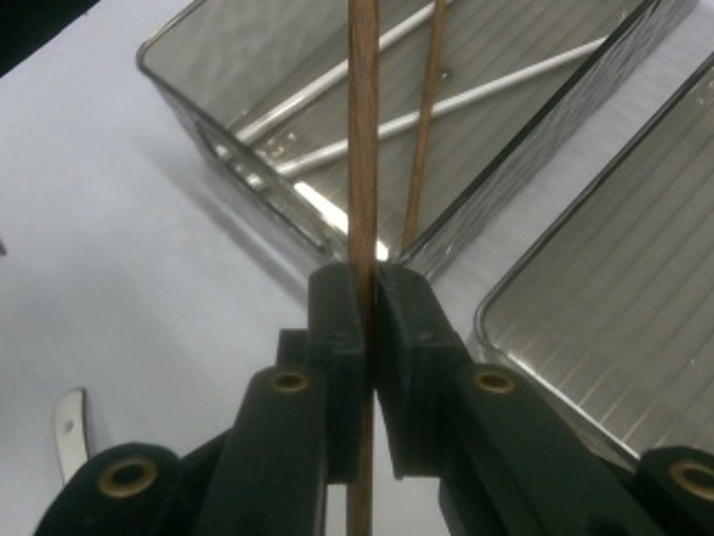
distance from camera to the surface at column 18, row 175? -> It's about 28.2 centimeters away.
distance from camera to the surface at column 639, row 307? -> It's about 22.6 centimeters away.
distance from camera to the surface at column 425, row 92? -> It's about 27.4 centimeters away.
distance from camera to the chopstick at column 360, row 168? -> It's about 9.0 centimeters away.
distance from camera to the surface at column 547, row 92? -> It's about 26.9 centimeters away.
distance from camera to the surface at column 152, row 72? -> It's about 20.3 centimeters away.
